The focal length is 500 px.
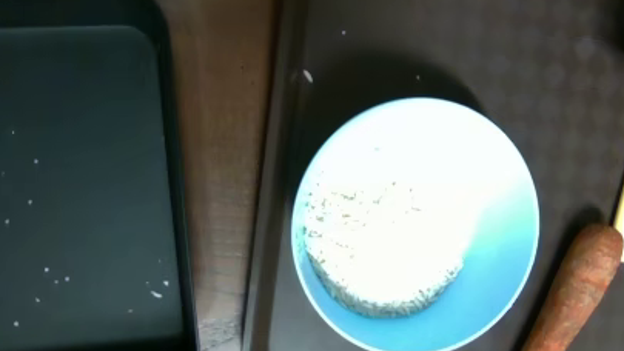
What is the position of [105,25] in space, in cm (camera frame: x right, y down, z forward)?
(-9.9, -7.2, 24.6)

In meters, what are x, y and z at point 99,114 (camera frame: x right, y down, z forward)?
(-0.104, -0.029, 0.247)

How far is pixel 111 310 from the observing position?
9.80 inches

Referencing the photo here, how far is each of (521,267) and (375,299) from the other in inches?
2.94

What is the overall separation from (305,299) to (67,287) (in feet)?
0.399

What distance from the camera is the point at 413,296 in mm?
265

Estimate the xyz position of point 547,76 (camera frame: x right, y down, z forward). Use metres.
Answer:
(0.135, -0.056, 0.290)

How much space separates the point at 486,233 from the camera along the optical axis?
26.3cm

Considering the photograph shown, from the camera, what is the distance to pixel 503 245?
0.829 ft

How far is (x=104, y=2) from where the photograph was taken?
0.246 metres

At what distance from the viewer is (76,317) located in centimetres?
24.6

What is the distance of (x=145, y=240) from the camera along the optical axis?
25.1 centimetres

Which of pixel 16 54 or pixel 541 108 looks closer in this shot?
pixel 16 54

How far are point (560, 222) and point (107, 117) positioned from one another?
0.843 feet

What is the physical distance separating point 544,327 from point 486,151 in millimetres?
109

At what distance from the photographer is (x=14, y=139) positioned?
24.1cm

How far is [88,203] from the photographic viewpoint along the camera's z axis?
24.7 centimetres

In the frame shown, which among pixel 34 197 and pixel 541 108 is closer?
pixel 34 197

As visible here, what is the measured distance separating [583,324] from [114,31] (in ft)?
0.954

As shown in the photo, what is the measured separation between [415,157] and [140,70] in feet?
0.476
